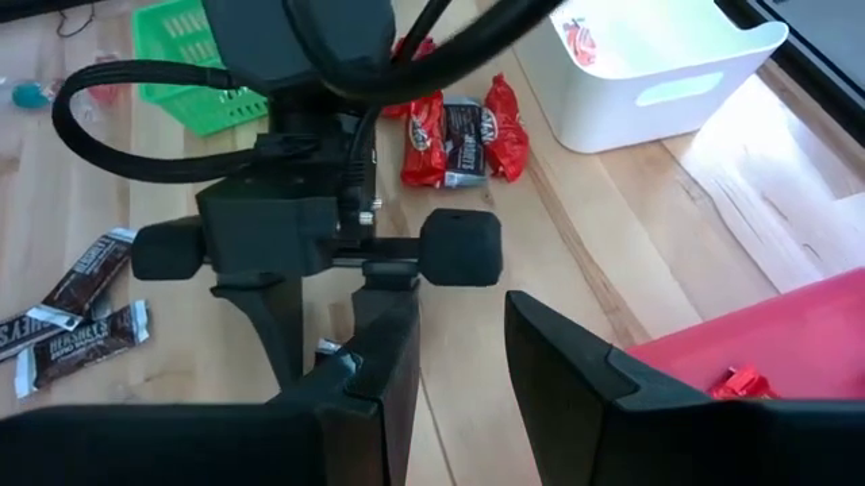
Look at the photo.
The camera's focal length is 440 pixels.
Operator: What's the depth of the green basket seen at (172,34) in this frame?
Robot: Around 0.374 metres.
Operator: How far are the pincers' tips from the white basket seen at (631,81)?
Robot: Approximately 0.217 metres.
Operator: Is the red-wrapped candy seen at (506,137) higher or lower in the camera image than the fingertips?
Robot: The red-wrapped candy seen at (506,137) is higher in the camera image.
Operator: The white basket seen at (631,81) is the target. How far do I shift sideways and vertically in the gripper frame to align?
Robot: You'd move 0.110 metres right and 0.052 metres up.
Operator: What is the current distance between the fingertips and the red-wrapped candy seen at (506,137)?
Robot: 0.234 metres in a straight line.
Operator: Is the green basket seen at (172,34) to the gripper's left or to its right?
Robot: Left!
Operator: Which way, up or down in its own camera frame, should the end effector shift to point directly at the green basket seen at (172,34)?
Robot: Up, in the camera frame.
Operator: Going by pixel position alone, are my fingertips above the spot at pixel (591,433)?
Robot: Yes.
